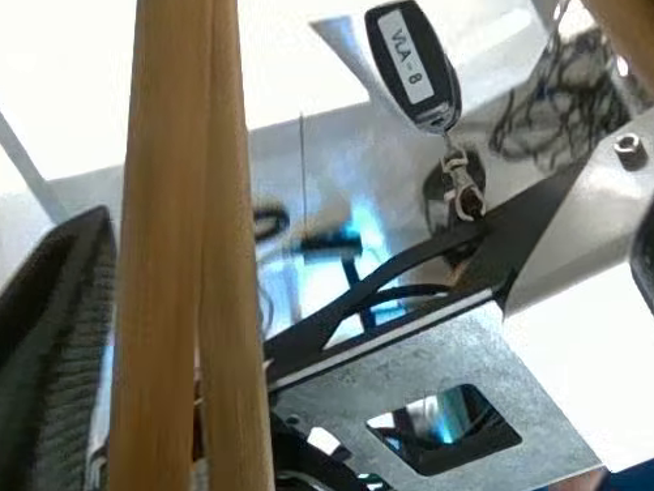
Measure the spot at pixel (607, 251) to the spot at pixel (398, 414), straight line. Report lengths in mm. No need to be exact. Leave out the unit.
113

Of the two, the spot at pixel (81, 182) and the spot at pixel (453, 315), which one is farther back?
spot at pixel (81, 182)

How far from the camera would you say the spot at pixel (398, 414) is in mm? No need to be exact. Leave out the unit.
359

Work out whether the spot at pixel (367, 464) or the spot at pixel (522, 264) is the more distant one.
spot at pixel (367, 464)

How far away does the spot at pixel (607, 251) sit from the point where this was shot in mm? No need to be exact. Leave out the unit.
306

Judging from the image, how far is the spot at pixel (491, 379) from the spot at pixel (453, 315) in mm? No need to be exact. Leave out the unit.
42

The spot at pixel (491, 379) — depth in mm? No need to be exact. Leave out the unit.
344

